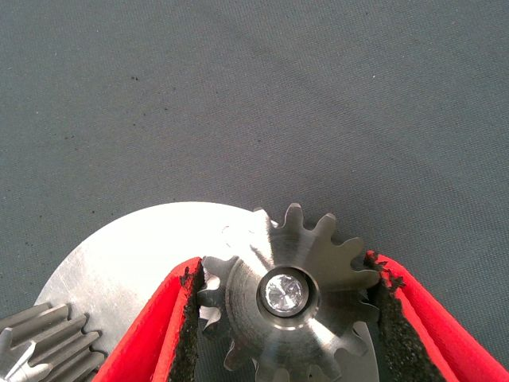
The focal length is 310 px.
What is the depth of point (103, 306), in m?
0.12
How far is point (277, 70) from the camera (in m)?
0.13
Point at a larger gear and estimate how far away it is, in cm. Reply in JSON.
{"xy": [287, 345], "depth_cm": 7.6}
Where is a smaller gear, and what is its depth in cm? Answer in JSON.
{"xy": [44, 346], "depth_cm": 9.7}
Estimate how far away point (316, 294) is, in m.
0.08
